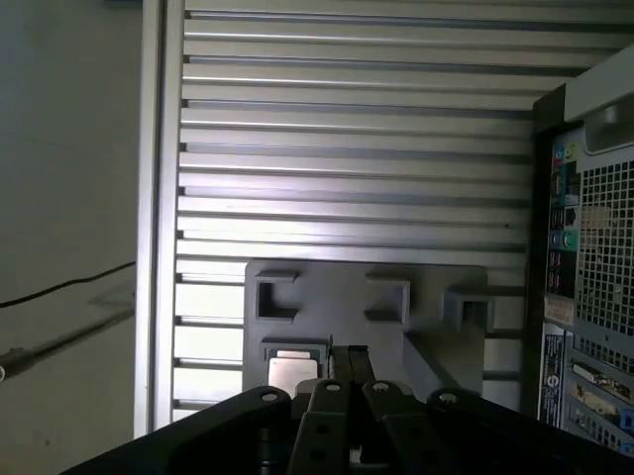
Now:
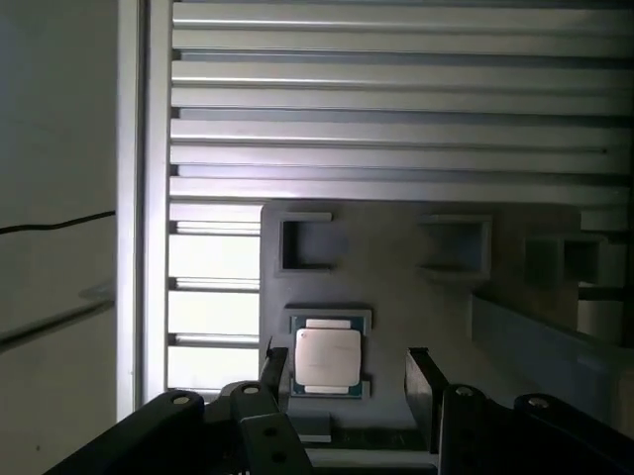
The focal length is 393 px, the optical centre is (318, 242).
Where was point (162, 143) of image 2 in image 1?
[172, 213]
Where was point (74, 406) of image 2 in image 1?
[80, 400]
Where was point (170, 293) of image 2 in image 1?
[176, 327]
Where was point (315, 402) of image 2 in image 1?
hidden
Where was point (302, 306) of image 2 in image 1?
[274, 340]
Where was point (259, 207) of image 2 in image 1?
[244, 264]
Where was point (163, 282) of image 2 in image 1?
[171, 320]
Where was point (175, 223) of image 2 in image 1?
[181, 274]
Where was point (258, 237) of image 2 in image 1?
[243, 286]
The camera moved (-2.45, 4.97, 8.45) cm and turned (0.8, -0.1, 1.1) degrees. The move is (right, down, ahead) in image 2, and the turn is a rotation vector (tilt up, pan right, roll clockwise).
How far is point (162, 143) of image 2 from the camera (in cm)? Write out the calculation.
In image 1: (172, 213)
Lens distortion: small
Corrected for the turn = (172, 213) rotated by (-0.8, 0.1, -1.1) degrees = (172, 221)
Shift in y = 221 - 143 = 78 px
Pixels from centre = 221 - 242 = -21 px
Depth = (focal length · move down - pixels from centre · move ahead) / shift = (393 · 4.97 - (-21) · 8.45) / 78 = (1953.21 - (-177.45)) / 78 = 2130.66 / 78 = 27.3 cm
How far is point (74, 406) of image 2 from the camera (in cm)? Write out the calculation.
In image 1: (80, 400)
Lens distortion: small
Corrected for the turn = (80, 400) rotated by (-0.8, 0.1, -1.1) degrees = (83, 411)
Shift in x = 83 - 74 = 9 px, too small to triangulate
Depth by eye ≈ 112.9 cm
